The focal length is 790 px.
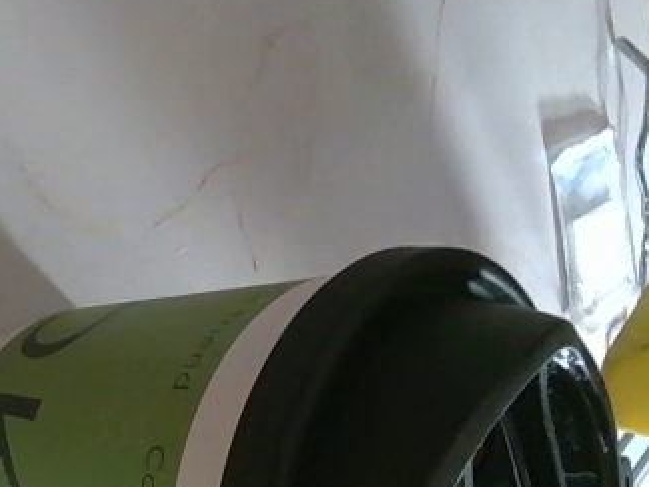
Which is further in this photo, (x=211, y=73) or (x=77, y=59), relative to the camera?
(x=211, y=73)

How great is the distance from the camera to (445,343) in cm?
11.0

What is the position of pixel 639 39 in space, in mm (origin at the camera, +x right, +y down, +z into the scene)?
(210, -136, 568)

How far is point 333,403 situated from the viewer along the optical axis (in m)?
0.10

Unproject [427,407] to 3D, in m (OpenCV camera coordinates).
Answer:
(0.013, 0.021, 0.101)

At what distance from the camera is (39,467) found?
0.445 ft

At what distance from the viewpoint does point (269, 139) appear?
267 mm

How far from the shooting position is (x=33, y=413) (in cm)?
14.3

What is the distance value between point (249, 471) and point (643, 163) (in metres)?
0.51

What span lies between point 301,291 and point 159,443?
0.03 m

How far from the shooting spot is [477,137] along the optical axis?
1.255ft

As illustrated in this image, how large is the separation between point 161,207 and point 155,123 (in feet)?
0.08

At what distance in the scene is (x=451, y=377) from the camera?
10.4cm

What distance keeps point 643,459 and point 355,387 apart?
52.4 centimetres

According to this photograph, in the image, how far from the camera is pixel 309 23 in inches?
11.26

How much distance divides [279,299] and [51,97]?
0.11m

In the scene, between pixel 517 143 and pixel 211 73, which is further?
pixel 517 143

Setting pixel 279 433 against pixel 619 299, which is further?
pixel 619 299

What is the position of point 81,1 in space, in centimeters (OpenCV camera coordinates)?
(-6.5, -6.5, 20.8)

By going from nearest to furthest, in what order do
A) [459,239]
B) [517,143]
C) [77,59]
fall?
[77,59], [459,239], [517,143]

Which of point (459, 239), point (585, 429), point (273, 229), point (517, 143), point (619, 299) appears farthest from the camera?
point (619, 299)

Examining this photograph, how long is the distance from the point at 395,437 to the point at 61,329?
9.3cm

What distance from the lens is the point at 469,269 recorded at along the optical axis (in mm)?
128
